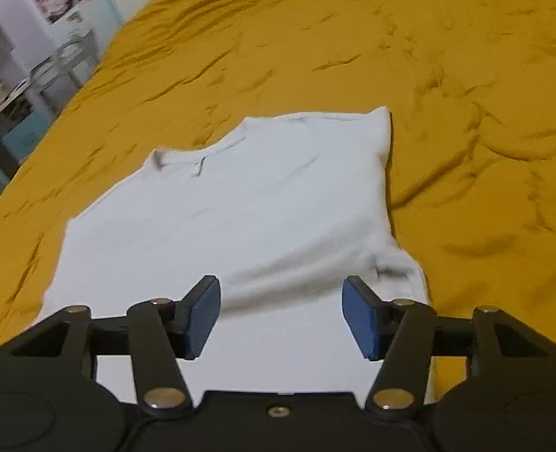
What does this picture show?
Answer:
It shows a black gripper in front of a white cloth item lying on rumpled mustard-yellow fabric.
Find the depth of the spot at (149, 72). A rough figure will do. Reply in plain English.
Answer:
The spot at (149, 72) lies at roughly 1075 mm from the camera.
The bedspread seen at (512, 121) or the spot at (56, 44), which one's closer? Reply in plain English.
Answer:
Of the bedspread seen at (512, 121) and the spot at (56, 44), the one nearer the lens is the bedspread seen at (512, 121).
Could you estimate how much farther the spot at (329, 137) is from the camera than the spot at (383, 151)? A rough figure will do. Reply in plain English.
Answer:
Depth-wise, the spot at (329, 137) exceeds the spot at (383, 151) by 57 mm.
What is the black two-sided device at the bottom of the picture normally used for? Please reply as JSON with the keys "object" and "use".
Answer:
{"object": "gripper", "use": "grasping and holding objects"}
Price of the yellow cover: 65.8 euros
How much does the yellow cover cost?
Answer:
65.8 euros
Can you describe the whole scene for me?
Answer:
A piece of white cloth lies partly folded over on a wrinkled, mustard-yellow fabric surface. The black fingers of a gripper reach in from the bottom edge of the view. Something grey and blurry can be seen in the top left corner.
